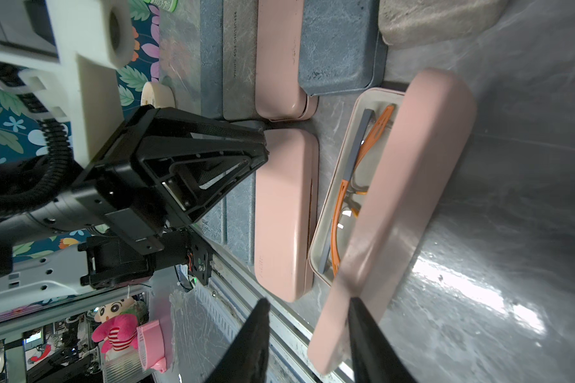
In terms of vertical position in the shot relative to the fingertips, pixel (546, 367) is further down.
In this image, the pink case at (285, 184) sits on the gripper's left.
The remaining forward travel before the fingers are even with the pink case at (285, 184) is 13 cm.
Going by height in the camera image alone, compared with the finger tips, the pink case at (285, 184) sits higher.
